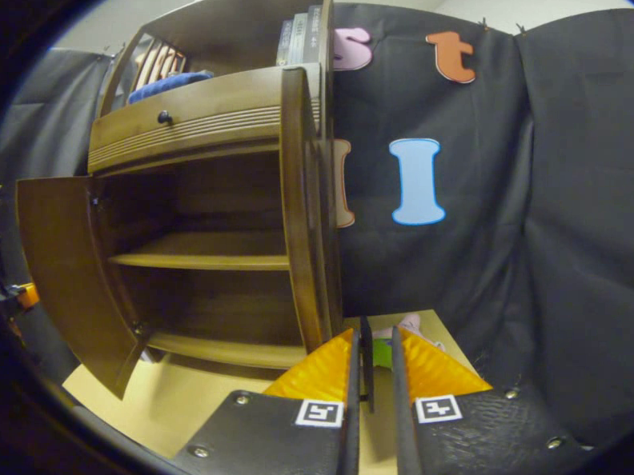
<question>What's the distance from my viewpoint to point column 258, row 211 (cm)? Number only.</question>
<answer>76.4</answer>
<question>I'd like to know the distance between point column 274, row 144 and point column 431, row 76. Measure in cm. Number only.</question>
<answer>69.8</answer>
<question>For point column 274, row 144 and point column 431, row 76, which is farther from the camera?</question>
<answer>point column 431, row 76</answer>
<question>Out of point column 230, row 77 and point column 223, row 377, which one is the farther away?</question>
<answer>point column 223, row 377</answer>
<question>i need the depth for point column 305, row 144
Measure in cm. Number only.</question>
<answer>11.5</answer>
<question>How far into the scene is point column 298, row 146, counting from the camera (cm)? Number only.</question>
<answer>11.3</answer>
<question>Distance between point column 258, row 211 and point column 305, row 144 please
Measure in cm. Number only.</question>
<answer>67.2</answer>
